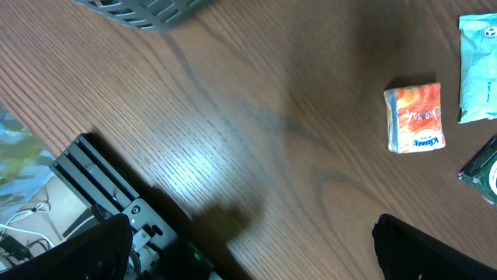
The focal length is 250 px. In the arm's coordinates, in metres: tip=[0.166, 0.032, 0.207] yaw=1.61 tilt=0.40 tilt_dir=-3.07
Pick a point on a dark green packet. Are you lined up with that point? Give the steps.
Dark green packet: at (478, 171)
Going straight down, the gripper lands at: (252, 158)
Error right in the picture: about 0.261 m
Error up in the picture: about -0.009 m
Picture right, in the arm's axes = (cos(yaw), sin(yaw)) = (cos(1.61), sin(1.61)) = (-0.039, 0.999)
Picture up, in the arm's axes = (-sin(yaw), cos(yaw)) = (-0.999, -0.039)
Move = error right * picture right + error up * picture up = 0.261 * (-0.039, 0.999) + (-0.009) * (-0.999, -0.039) = (-0.001, 0.261) m
Target = tip + move = (0.166, 0.032) + (-0.001, 0.261) = (0.165, 0.293) m
Length of the move = sqrt((-0.001)^2 + 0.261^2) = 0.261 m
Lined up (within 0.02 m)? 0.261 >= 0.02, so no
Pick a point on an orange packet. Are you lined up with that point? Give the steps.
Orange packet: at (413, 101)
Going straight down, the gripper lands at: (252, 158)
Error right in the picture: about 0.174 m
Error up in the picture: about 0.068 m
Picture right, in the arm's axes = (cos(yaw), sin(yaw)) = (cos(1.61), sin(1.61)) = (-0.039, 0.999)
Picture up, in the arm's axes = (-sin(yaw), cos(yaw)) = (-0.999, -0.039)
Move = error right * picture right + error up * picture up = 0.174 * (-0.039, 0.999) + 0.068 * (-0.999, -0.039) = (-0.075, 0.171) m
Target = tip + move = (0.166, 0.032) + (-0.075, 0.171) = (0.091, 0.203) m
Length of the move = sqrt((-0.075)^2 + 0.171^2) = 0.187 m
Lined up (within 0.02 m)? 0.187 >= 0.02, so no
